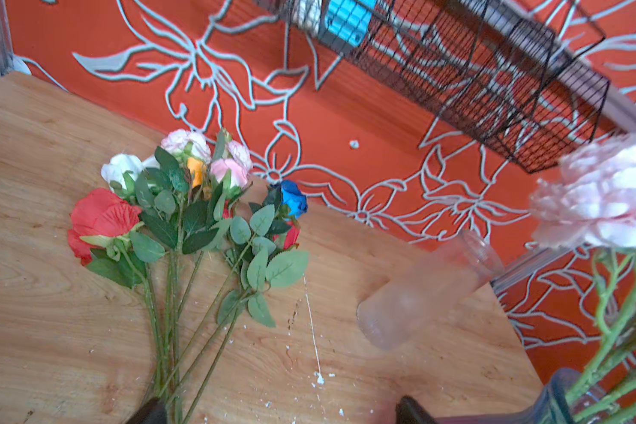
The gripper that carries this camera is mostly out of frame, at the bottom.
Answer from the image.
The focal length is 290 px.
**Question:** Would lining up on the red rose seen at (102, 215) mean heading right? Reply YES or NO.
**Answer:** NO.

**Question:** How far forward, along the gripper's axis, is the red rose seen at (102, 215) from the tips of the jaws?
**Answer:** 9.9 inches.

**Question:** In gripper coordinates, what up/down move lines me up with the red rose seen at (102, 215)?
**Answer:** Down 1.1 inches.

